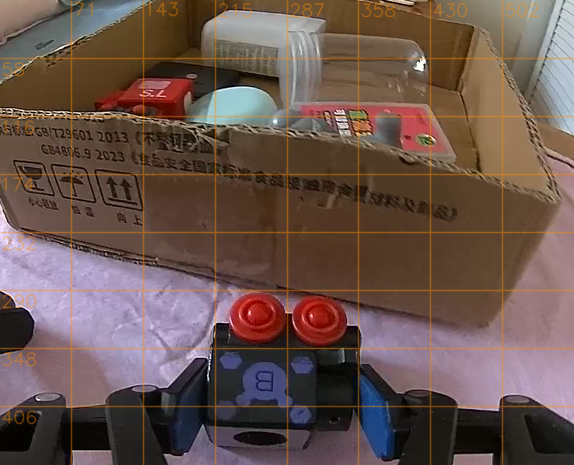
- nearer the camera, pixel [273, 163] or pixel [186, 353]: pixel [273, 163]
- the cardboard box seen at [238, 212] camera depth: 163 millimeters
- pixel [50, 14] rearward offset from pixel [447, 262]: 594 millimeters
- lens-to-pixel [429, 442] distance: 70 millimeters
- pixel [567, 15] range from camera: 833 millimeters
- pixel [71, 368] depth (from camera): 157 millimeters
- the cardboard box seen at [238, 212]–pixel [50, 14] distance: 882 millimeters
